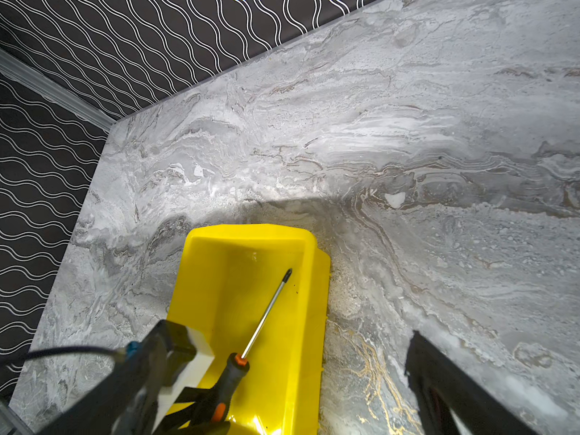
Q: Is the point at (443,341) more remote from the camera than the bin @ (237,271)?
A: no
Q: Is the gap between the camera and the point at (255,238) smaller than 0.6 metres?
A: yes
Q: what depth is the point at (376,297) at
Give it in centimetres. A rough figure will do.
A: It's about 25 centimetres away.
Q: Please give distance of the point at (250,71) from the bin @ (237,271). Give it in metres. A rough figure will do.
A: My estimate is 0.37 metres.
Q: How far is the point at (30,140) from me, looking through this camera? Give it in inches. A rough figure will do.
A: Close to 26 inches.
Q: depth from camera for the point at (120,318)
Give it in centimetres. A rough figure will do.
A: It's 45 centimetres away.
